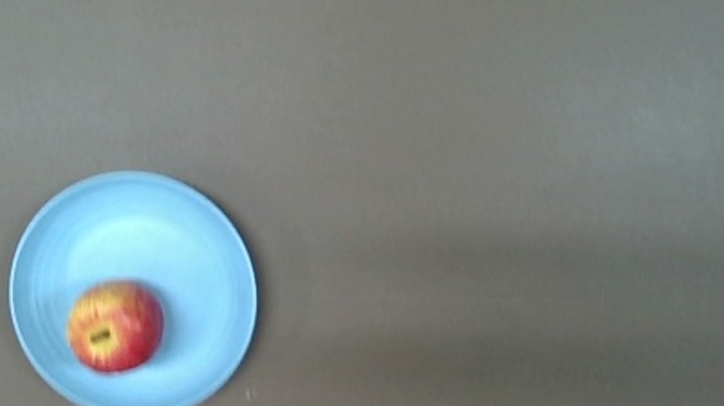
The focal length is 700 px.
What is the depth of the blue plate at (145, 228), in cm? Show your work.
Physical span ≈ 19.7 cm
Edge pixels: (9, 295), (255, 295)
Span in the image = 255 − 9 = 246 px
Depth = focal length × physical span ÷ span in the image = 700 × 19.7 ÷ 246 = 56.1 cm
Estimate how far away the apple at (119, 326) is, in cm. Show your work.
Physical span ≈ 7.0 cm
Edge pixels: (67, 326), (161, 326)
Span in the image = 161 − 67 = 94 px
Depth = focal length × physical span ÷ span in the image = 700 × 7.0 ÷ 94 = 52.1 cm
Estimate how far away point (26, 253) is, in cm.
55.9
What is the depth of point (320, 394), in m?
0.598
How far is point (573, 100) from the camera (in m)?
0.561
